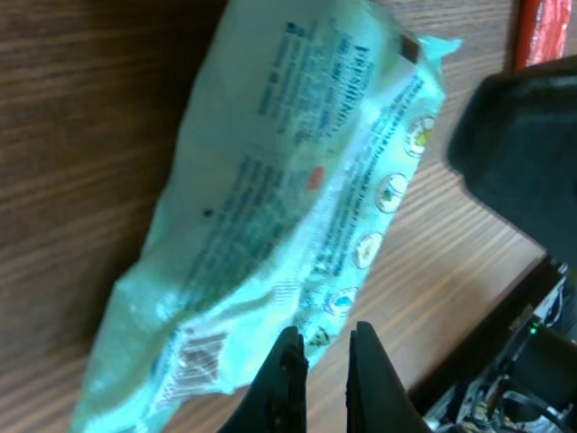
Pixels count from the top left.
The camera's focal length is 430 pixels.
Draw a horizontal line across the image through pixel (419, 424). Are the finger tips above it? yes
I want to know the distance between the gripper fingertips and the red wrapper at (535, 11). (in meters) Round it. ~0.17m
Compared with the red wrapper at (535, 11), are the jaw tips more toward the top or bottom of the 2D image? bottom
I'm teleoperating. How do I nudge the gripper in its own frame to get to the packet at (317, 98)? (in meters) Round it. 0.00m left, 0.05m up, 0.02m forward
